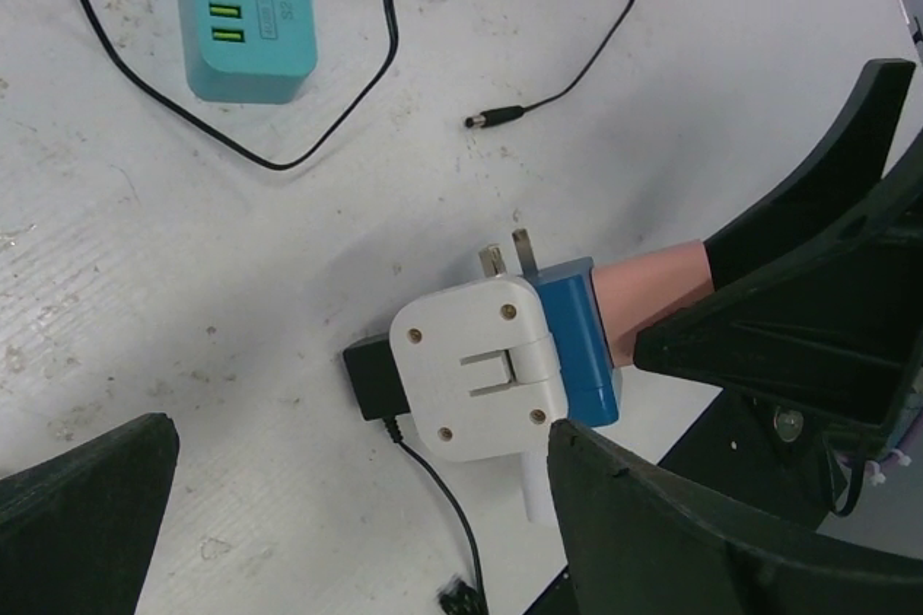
(1) Which half of the photo would you search to find the blue cube socket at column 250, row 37, left or right?
Solution: left
(2) If someone wants the gripper to back off from the blue cube socket, which way, right or left, should they move it in the camera's view?
Solution: right
